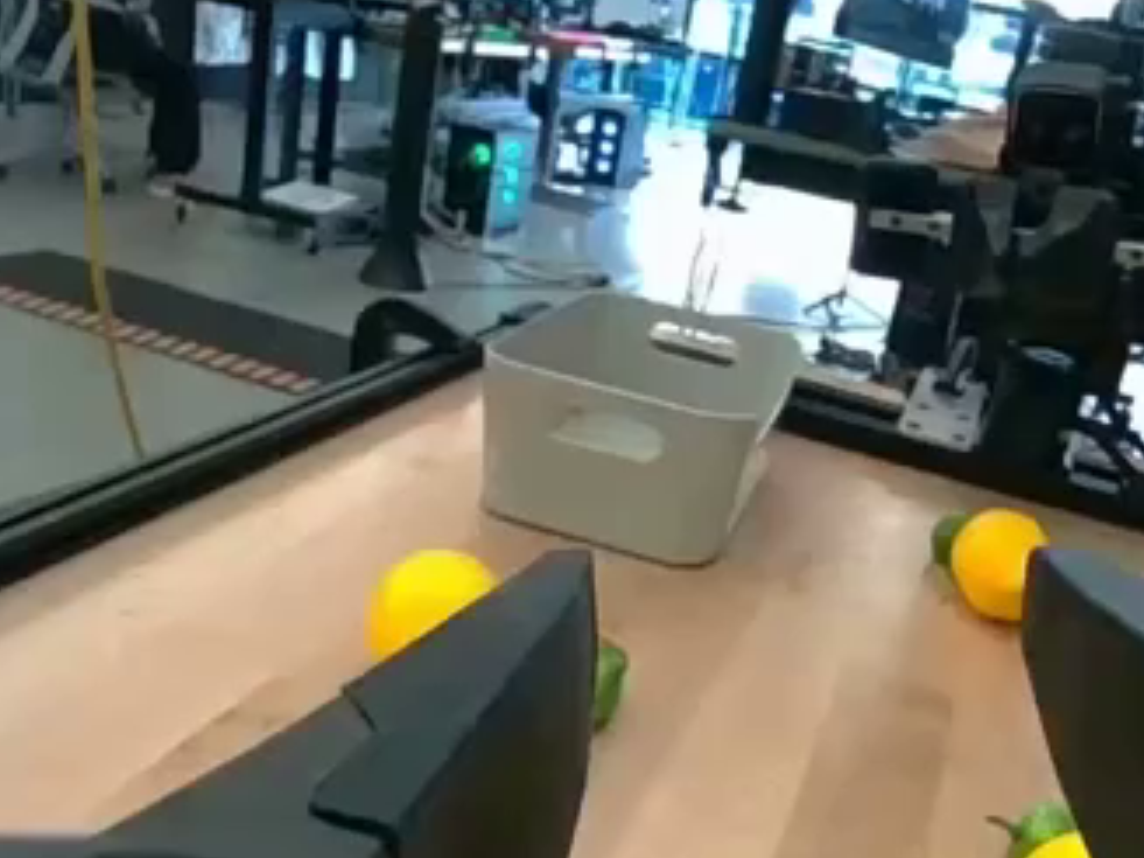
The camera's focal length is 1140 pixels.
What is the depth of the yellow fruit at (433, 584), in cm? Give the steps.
Physical span ≈ 4.3 cm
Edge pixels: (367, 627), (473, 559)
Span in the image = √((473 - 367)² + (627 - 559)²) = 126 px
Distance from the camera = focal length · physical span / span in the image = 1140 · 4.3 / 126 = 38.9 cm
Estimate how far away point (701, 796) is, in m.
0.390
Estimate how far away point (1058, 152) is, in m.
0.578
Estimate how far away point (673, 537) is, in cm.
54.6
